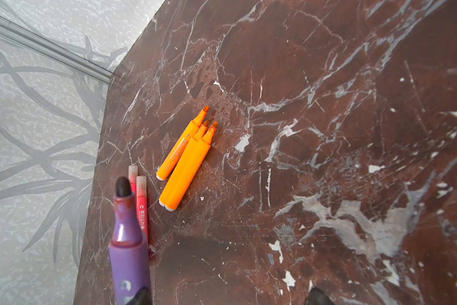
**Question:** Suppose you stand behind the camera facing the same way. Which shoulder, left or right, is the purple pen at (128, 247) farther from?
Options: right | left
**Answer:** right

**Question:** If the purple pen at (128, 247) were put where the pen cap at (141, 180) is and the pen cap at (141, 180) where the purple pen at (128, 247) is, would the pen cap at (141, 180) be moving toward the camera?
Options: no | yes
**Answer:** yes

